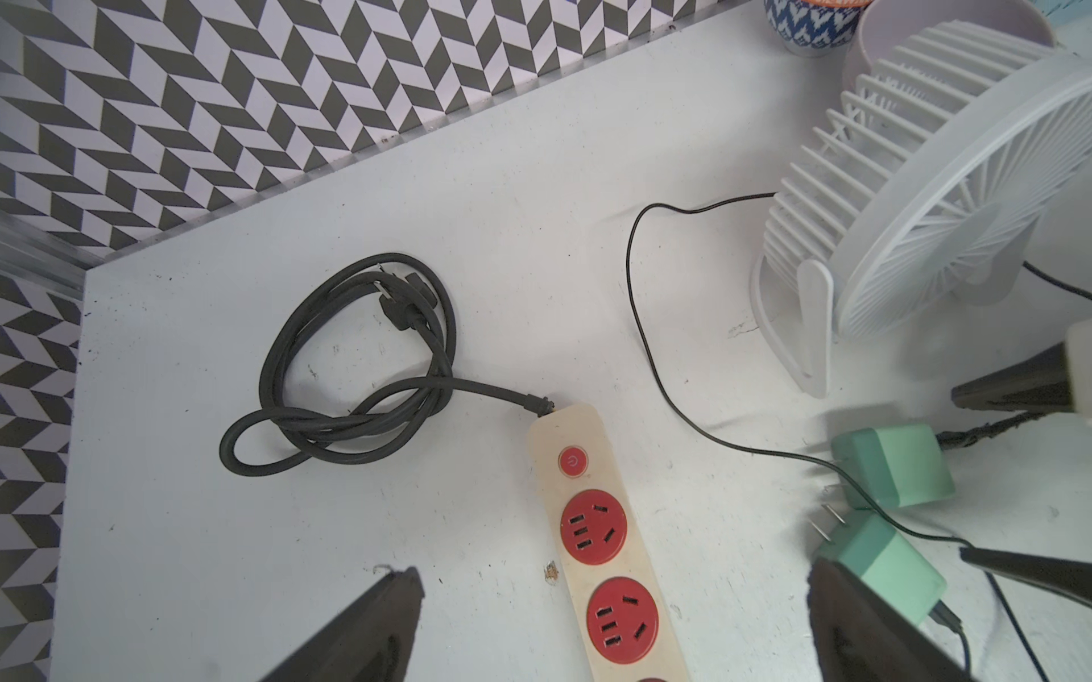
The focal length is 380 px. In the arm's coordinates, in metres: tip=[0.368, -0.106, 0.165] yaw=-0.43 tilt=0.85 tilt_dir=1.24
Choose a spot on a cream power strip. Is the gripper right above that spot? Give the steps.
Cream power strip: pixel (631, 645)
Spot straight below the gripper: (596, 545)
Error right in the image ≈ 0.015 m
Error up in the image ≈ -0.043 m
Image right, in the arm's axes = (cos(yaw), sin(yaw)) = (cos(-0.43), sin(-0.43)) = (0.909, -0.417)
Image up, in the arm's axes = (-sin(yaw), cos(yaw)) = (0.417, 0.909)
Move = error right * image right + error up * image up = 0.015 * (0.909, -0.417) + (-0.043) * (0.417, 0.909) = (-0.004, -0.045) m
New position = tip + move = (0.368, -0.106) + (-0.004, -0.045) = (0.364, -0.151) m
Distance to move = sqrt((-0.004)^2 + (-0.045)^2) = 0.045 m
Lined up (within 0.02 m)? 0.045 >= 0.02, so no
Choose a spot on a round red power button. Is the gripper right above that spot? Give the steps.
Round red power button: pixel (574, 458)
Spot straight below the gripper: (596, 545)
Error right in the image ≈ -0.012 m
Error up in the image ≈ 0.043 m
Image right, in the arm's axes = (cos(yaw), sin(yaw)) = (cos(-0.43), sin(-0.43)) = (0.909, -0.417)
Image up, in the arm's axes = (-sin(yaw), cos(yaw)) = (0.417, 0.909)
Move = error right * image right + error up * image up = -0.012 * (0.909, -0.417) + 0.043 * (0.417, 0.909) = (0.007, 0.044) m
New position = tip + move = (0.368, -0.106) + (0.007, 0.044) = (0.375, -0.062) m
Distance to move = sqrt(0.007^2 + 0.044^2) = 0.045 m
Lined up (within 0.02 m)? 0.045 >= 0.02, so no
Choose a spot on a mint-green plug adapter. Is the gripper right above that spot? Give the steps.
Mint-green plug adapter: pixel (893, 460)
Spot straight below the gripper: (596, 545)
Error right in the image ≈ 0.168 m
Error up in the image ≈ 0.041 m
Image right, in the arm's axes = (cos(yaw), sin(yaw)) = (cos(-0.43), sin(-0.43)) = (0.909, -0.417)
Image up, in the arm's axes = (-sin(yaw), cos(yaw)) = (0.417, 0.909)
Move = error right * image right + error up * image up = 0.168 * (0.909, -0.417) + 0.041 * (0.417, 0.909) = (0.170, -0.033) m
New position = tip + move = (0.368, -0.106) + (0.170, -0.033) = (0.538, -0.139) m
Distance to move = sqrt(0.170^2 + (-0.033)^2) = 0.173 m
Lined up (within 0.02 m)? 0.173 >= 0.02, so no
